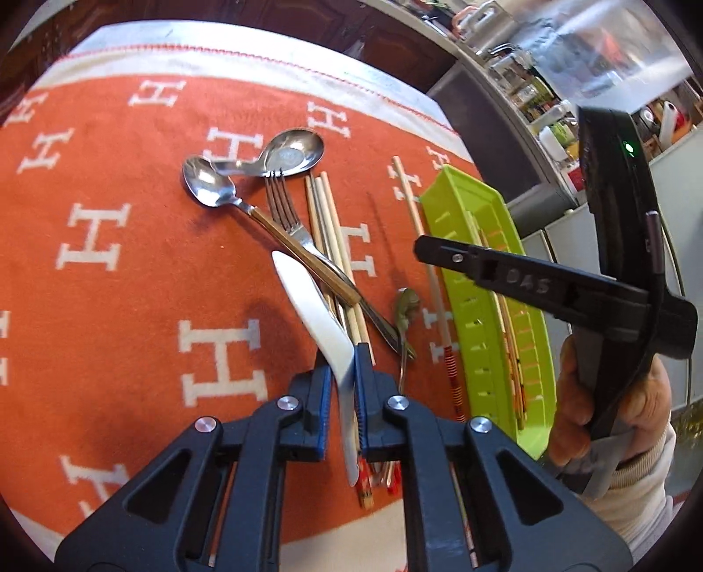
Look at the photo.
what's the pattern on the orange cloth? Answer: it has pale letter h shapes scattered all over it.
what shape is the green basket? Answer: a long rectangle
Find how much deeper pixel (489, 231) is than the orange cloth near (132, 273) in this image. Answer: ~17.5 centimeters
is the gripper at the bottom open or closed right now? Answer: it's closed around a white utensil.
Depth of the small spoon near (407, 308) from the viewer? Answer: ~18.7 centimeters
